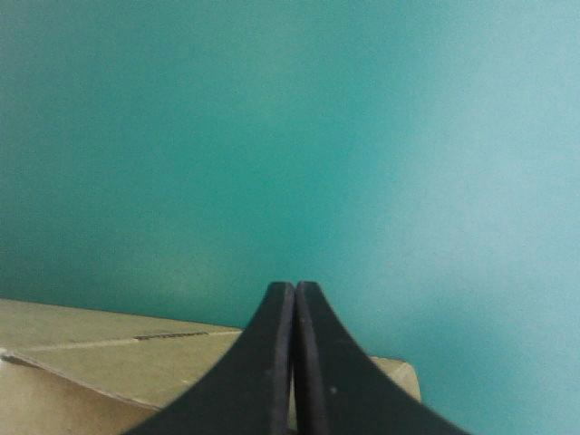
Find out if pixel (x=453, y=185) is farther than 100 millimetres from the camera
Return a boolean. True
From this vantage point, how far off is pixel (x=41, y=295)? 389 millimetres
is pixel (x=316, y=367) more distant from the lens than pixel (x=403, y=332)
Return a boolean. False
In this picture, how far from the camera is pixel (x=333, y=84)? 336 millimetres
